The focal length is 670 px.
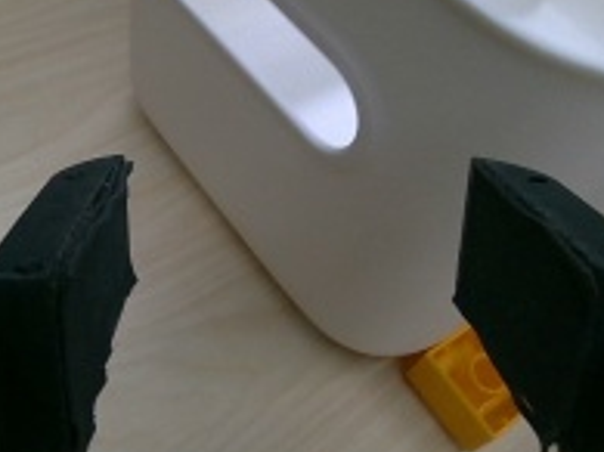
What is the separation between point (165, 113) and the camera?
0.812 feet

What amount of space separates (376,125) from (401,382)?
0.375 feet

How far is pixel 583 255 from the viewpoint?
7.7cm

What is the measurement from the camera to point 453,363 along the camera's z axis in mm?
227

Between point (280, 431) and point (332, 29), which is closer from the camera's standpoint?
point (332, 29)

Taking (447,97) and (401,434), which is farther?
(401,434)

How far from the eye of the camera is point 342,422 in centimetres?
22.8

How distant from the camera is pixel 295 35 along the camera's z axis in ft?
1.04

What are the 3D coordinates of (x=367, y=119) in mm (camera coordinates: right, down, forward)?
(15, -25, 158)

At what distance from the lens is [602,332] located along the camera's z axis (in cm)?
7.6

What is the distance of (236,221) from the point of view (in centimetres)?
24.2

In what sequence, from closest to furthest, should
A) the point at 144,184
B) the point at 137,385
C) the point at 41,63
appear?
the point at 137,385
the point at 144,184
the point at 41,63

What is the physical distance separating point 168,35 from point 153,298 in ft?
0.30

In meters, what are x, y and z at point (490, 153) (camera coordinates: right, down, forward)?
(0.038, -0.015, 0.141)

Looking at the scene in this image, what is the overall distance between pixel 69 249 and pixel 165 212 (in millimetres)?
182

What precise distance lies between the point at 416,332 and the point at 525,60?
0.12 metres

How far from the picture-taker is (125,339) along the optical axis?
0.23m

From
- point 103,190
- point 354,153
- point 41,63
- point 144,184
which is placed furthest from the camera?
point 41,63

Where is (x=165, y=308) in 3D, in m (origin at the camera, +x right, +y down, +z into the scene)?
(-0.048, 0.028, 0.234)

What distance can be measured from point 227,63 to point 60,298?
13.4cm

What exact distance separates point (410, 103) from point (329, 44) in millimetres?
25

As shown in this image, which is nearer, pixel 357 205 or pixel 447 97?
pixel 447 97

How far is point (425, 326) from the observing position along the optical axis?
21.5cm
